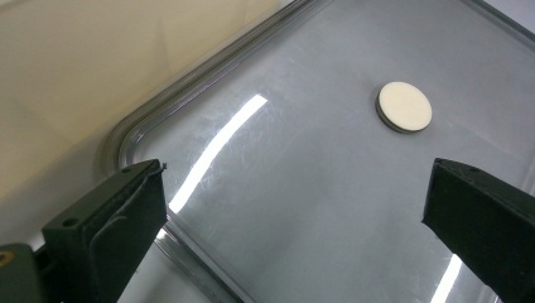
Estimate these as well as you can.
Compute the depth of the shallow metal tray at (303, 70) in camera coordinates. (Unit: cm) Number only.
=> 17
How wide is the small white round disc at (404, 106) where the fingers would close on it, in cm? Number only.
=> 3
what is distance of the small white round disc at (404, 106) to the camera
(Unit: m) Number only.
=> 0.17
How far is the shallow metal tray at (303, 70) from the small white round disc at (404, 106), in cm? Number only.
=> 7
